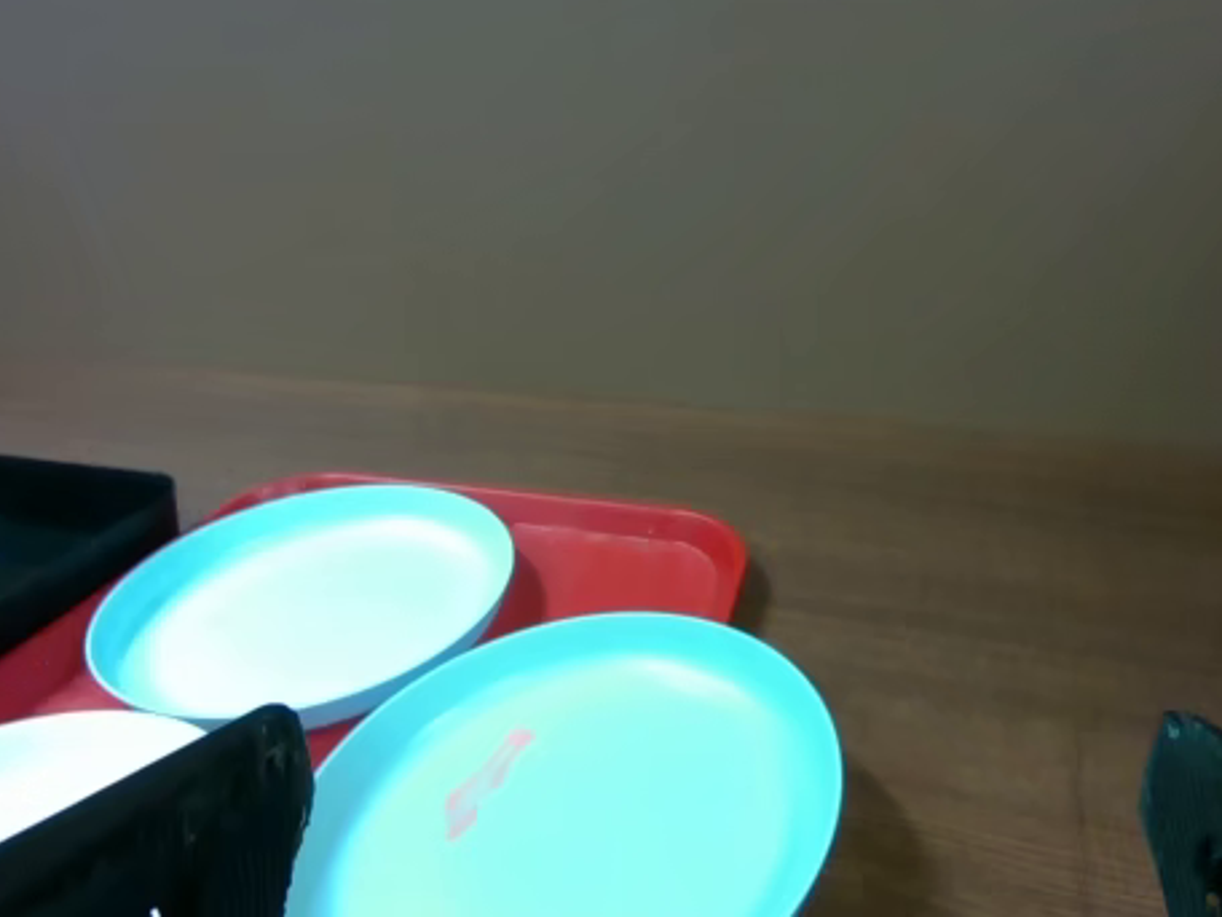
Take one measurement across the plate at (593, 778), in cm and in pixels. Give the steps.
Physical size ≈ 18.1 cm
Opposite edges: (325, 765), (840, 765)
Size in pixels = 840 − 325 = 515 px
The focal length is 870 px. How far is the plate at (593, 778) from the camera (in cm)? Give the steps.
Depth = focal length × physical size / size in pixels = 870 × 18.1 / 515 = 30.6 cm
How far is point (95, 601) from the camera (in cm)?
40.6
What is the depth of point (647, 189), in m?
0.594
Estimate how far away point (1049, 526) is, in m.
0.497
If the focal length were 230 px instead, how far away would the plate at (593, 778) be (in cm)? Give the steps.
Depth = focal length × physical size / size in pixels = 230 × 18.1 / 515 = 8.1 cm
